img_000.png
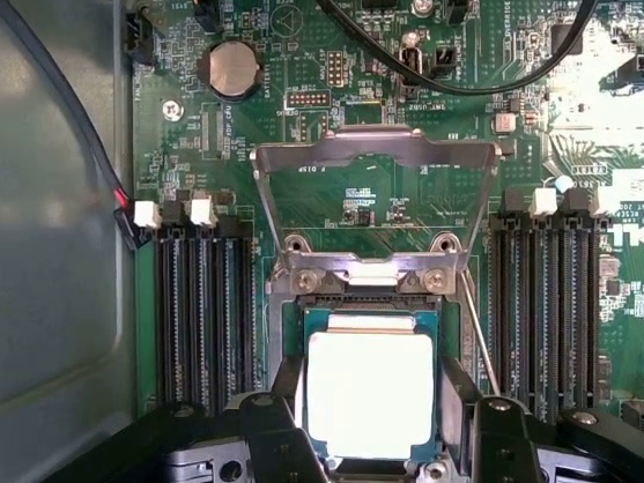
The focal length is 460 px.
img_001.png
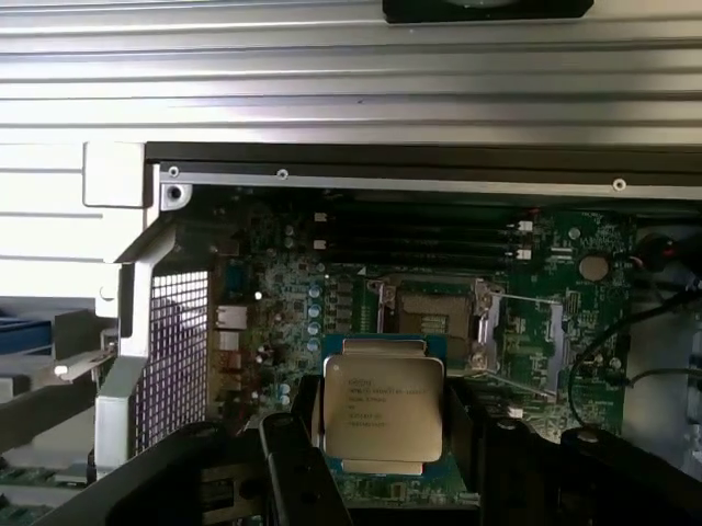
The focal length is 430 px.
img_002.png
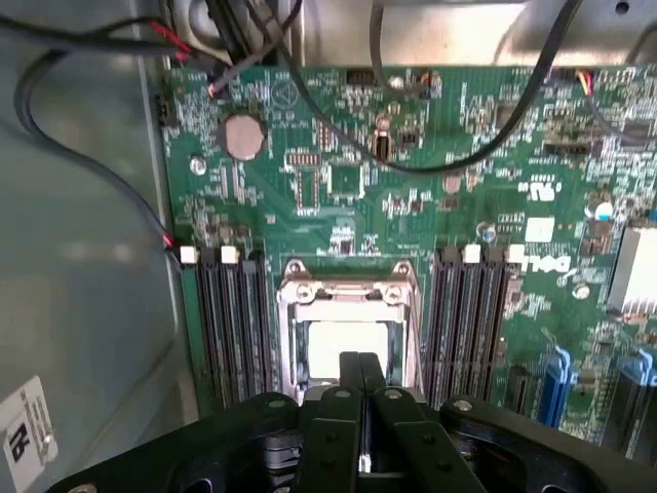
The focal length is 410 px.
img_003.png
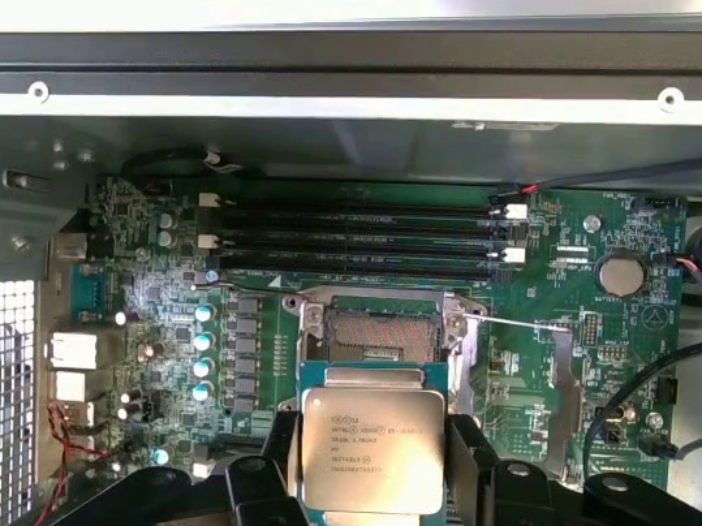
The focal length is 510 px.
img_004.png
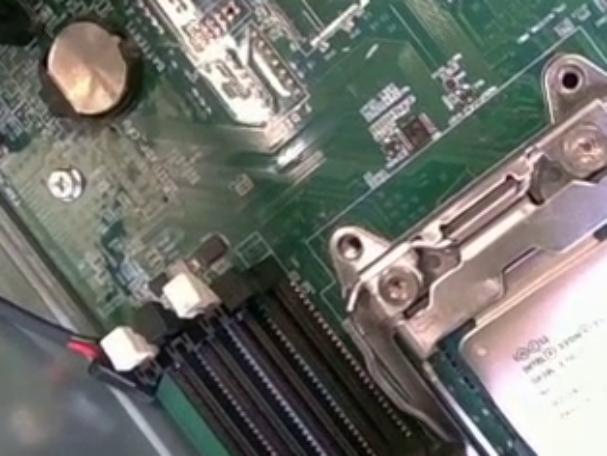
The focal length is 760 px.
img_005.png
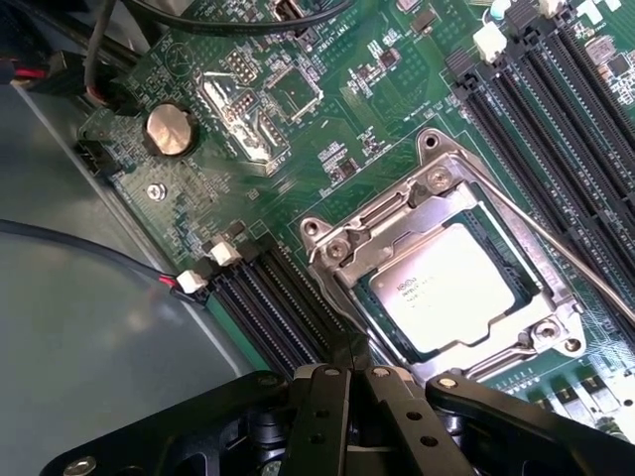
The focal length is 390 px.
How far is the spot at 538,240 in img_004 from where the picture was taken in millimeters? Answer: 146 millimeters.
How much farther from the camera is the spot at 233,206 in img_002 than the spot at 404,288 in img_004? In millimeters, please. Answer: 48 millimeters.
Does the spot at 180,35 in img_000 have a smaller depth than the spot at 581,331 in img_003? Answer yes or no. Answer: Yes.
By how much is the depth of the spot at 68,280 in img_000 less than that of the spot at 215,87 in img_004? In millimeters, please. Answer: 26 millimeters.
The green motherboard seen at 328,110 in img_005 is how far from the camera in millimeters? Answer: 148 millimeters.
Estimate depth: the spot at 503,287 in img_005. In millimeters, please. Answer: 142 millimeters.
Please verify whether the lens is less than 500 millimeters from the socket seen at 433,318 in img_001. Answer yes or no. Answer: Yes.
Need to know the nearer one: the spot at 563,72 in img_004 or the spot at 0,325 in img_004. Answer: The spot at 563,72 in img_004.
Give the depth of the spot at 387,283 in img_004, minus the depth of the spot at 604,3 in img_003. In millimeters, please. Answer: 49 millimeters.
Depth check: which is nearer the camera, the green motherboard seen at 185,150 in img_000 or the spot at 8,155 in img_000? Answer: The spot at 8,155 in img_000.
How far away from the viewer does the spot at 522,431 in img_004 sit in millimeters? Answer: 151 millimeters.
